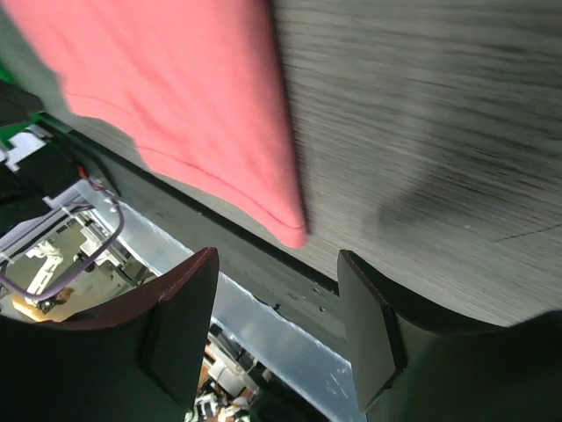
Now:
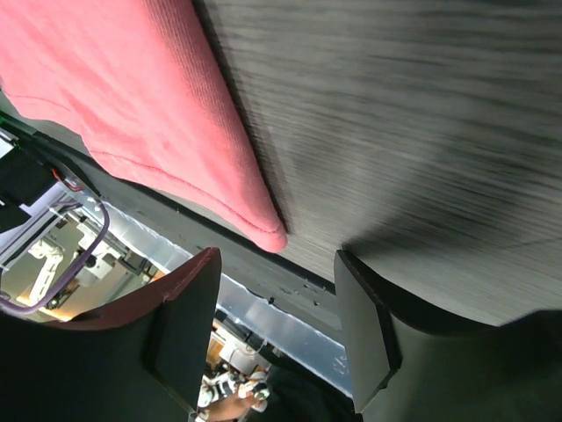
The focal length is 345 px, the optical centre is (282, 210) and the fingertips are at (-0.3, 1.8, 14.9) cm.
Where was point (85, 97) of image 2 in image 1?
[146, 97]
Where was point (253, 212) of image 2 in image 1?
[284, 208]
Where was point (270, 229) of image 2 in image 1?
[295, 224]
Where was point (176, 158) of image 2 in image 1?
[218, 156]
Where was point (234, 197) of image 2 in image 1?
[268, 193]
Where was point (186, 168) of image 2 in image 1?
[226, 166]
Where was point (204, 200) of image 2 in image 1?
[235, 197]
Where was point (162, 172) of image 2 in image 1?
[200, 170]
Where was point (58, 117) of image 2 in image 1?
[107, 116]
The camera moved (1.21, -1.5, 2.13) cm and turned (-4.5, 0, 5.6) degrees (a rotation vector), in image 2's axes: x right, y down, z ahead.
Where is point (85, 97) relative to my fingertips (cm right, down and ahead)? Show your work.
Same point in image 1: (146, 97)
Lens distortion: small
Corrected for the turn = (146, 97) rotated by (4.5, 0, -5.6) degrees = (130, 81)
Parallax in x = 130 - 85 = 45 px
Pixels from centre = 130 - 282 = -152 px
Depth = (focal length * move right - pixels from centre * move ahead) / parallax = (345 * 1.21 - (-152) * 2.13) / 45 = (417.45 - (-323.76)) / 45 = 741.21 / 45 = 16.5 cm
Right of the camera = (x - centre x) * depth / focal length = (85 - 282) * 16.5 / 345 = -9.4 cm
Down from the camera = (y - centre y) * depth / focal length = (97 - 210) * 16.5 / 345 = -5.4 cm
From the fingertips = (right, down, depth) - fingertips = (-9.4, -5.4, 16.5) - (-0.3, 1.8, 14.9) = (-9.1, -7.2, 1.6) cm
Between the fingers? no
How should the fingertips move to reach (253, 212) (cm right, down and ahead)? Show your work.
Same point in image 1: (284, 208)
Lens distortion: small
Corrected for the turn = (284, 208) rotated by (4.5, 0, -5.6) degrees = (282, 181)
Parallax in y = 181 - 212 = -31 px
Pixels from centre = 181 - 210 = -29 px
Depth = (focal length * move down - pixels from centre * move ahead) / parallax = (345 * (-1.5) - (-29) * 2.13) / (-31) = (-517.5 - (-61.77)) / (-31) = -455.73 / (-31) = 14.7 cm
Right of the camera = (x - centre x) * depth / focal length = (253 - 282) * 14.7 / 345 = -1.2 cm
Down from the camera = (y - centre y) * depth / focal length = (212 - 210) * 14.7 / 345 = 0.1 cm
From the fingertips = (right, down, depth) - fingertips = (-1.2, 0.1, 14.7) - (-0.3, 1.8, 14.9) = (-0.9, -1.7, -0.2) cm
Between the fingers? maybe
